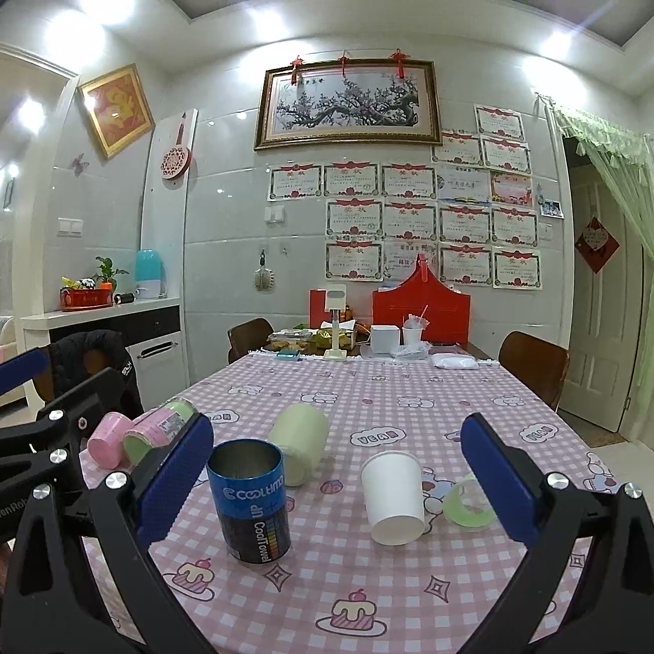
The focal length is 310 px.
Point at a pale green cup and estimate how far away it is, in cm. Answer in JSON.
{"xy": [302, 440], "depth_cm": 36.0}
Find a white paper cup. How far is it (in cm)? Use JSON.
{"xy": [395, 498], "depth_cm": 26.0}
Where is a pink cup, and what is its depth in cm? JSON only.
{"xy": [108, 440], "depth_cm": 32.1}
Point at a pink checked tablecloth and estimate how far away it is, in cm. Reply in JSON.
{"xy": [388, 403], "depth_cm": 63.4}
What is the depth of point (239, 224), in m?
1.517
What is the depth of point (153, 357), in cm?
139.7
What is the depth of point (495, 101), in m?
1.184
